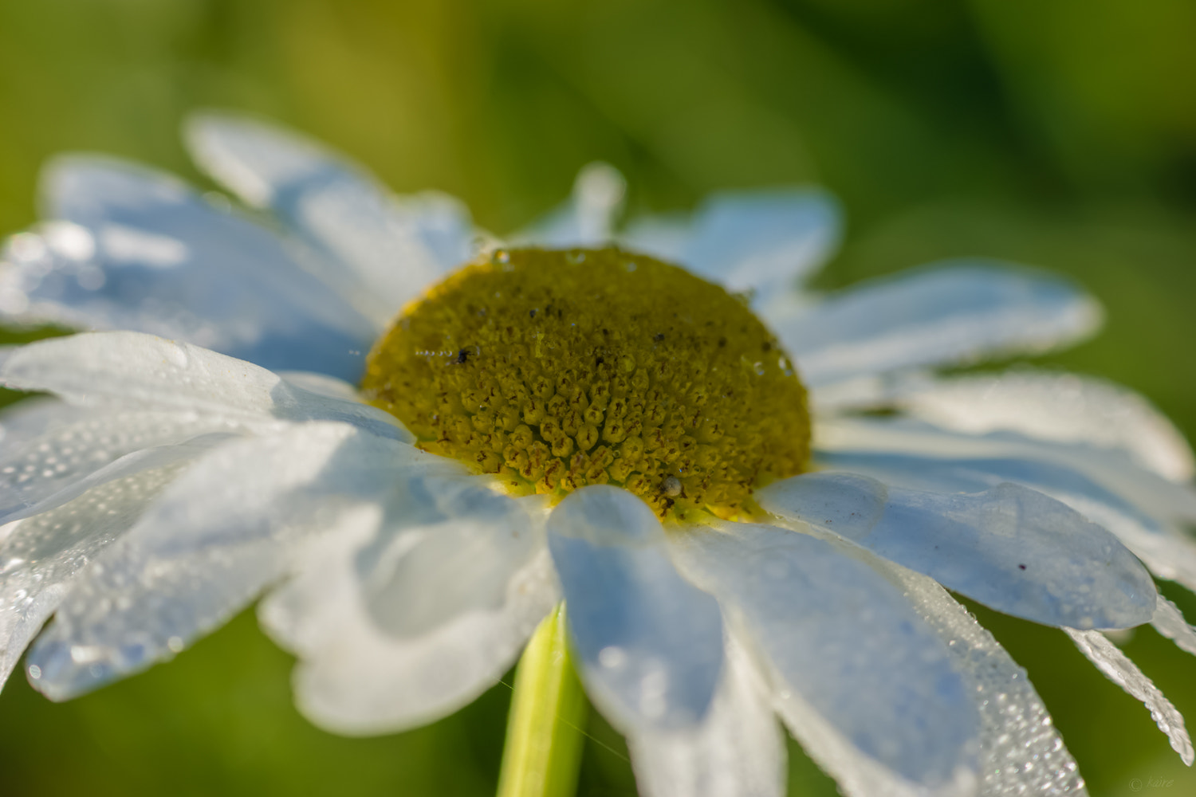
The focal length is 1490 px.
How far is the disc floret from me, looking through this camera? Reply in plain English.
The camera sees the disc floret at a depth of 0.051 m.
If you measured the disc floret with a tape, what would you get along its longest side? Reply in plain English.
The estimated length of the disc floret is 0.015 m.
